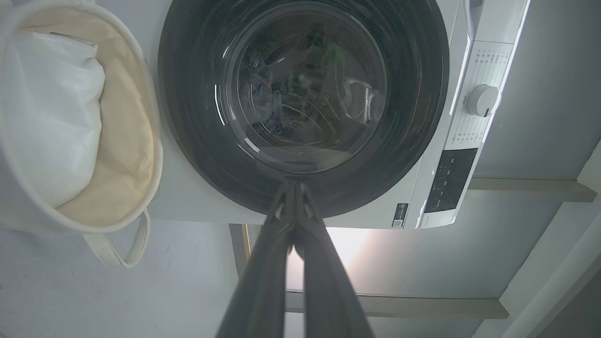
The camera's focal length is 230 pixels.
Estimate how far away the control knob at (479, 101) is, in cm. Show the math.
Actual size ≈ 5.9 cm
Edge pixels: (476, 115), (485, 84)
Size in pixels = √((485 − 476)² + (115 − 84)²) = 32 px
Depth = focal length × actual size / size in pixels = 230 × 5.9 / 32 = 42.4 cm
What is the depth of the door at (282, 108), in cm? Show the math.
Actual size ≈ 49.6 cm
Edge pixels: (165, 108), (441, 108)
Size in pixels = 441 − 165 = 276 px
Depth = focal length × actual size / size in pixels = 230 × 49.6 / 276 = 41.3 cm
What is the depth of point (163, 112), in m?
0.46
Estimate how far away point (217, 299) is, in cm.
131.3
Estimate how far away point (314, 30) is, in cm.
40.9
